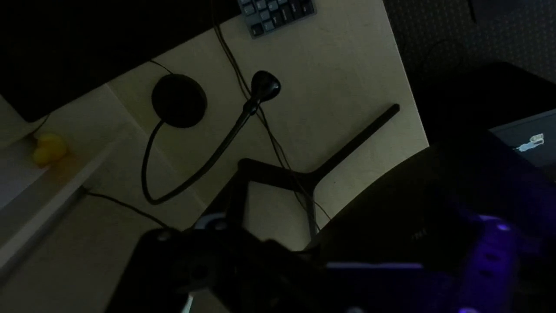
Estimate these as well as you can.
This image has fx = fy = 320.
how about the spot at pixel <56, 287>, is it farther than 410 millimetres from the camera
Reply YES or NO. YES
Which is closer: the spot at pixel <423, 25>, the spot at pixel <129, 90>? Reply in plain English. It looks like the spot at pixel <129, 90> is nearer.
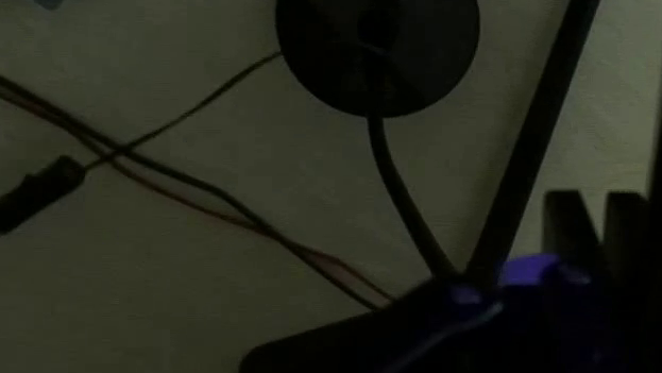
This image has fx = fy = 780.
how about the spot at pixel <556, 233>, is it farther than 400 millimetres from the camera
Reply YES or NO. NO
